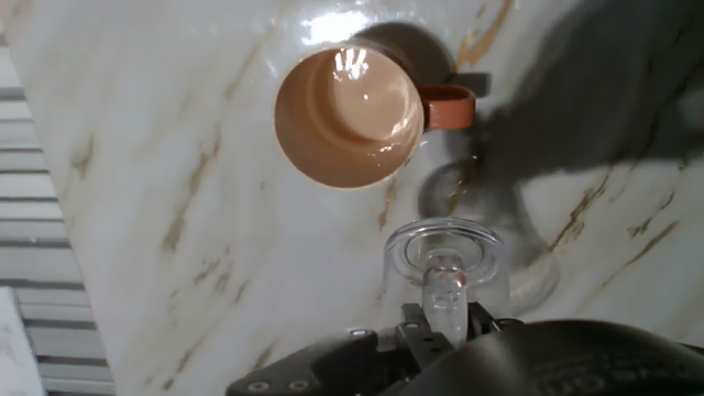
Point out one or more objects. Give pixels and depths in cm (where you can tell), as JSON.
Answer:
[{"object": "glass mug", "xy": [442, 252]}, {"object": "terracotta mug", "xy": [351, 116], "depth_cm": 36.2}]

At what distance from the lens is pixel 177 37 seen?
368 millimetres

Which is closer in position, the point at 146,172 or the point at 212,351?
the point at 146,172

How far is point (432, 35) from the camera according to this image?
34.4 cm

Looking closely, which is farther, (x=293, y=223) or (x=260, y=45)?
(x=293, y=223)

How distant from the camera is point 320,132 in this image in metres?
0.34

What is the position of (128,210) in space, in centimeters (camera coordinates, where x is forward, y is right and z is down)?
(42.7, -19.7, 0.9)

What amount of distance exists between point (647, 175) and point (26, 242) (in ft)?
1.72

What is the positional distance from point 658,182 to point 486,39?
0.534 ft

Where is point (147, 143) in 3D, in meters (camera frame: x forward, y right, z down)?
(0.402, -0.170, -0.045)

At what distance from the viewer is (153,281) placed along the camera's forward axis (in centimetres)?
45.0

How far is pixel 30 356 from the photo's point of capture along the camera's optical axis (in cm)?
50.4

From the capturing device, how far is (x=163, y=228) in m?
0.43

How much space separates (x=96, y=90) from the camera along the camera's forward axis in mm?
391

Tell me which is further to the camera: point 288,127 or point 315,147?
point 315,147

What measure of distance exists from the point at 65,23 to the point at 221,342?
296 mm

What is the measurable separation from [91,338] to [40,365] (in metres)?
0.08

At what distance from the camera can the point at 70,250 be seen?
0.45 meters
